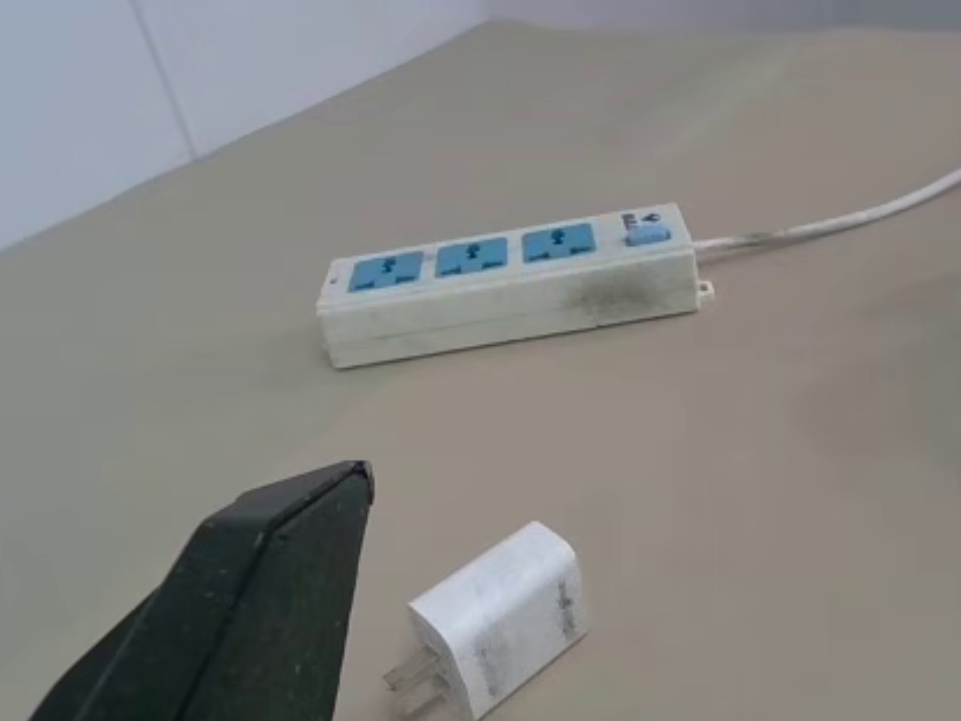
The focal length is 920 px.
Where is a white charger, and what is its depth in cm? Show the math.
Location: (506, 615)
Opposite edges: (395, 695), (579, 568)
Span in pixels = √((579 - 395)² + (695 - 568)²) = 224 px
Real span ≈ 6.0 cm
Depth = focal length × real span / span in pixels = 920 × 6.0 / 224 = 24.6 cm
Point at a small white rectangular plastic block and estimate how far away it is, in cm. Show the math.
Location: (578, 273)
Opposite edges: (320, 315), (694, 255)
Span in pixels = √((694 - 320)² + (315 - 255)²) = 379 px
Real span ≈ 16.3 cm
Depth = focal length × real span / span in pixels = 920 × 16.3 / 379 = 39.6 cm
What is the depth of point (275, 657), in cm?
7.4
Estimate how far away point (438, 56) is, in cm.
84.1
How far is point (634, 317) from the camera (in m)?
0.408
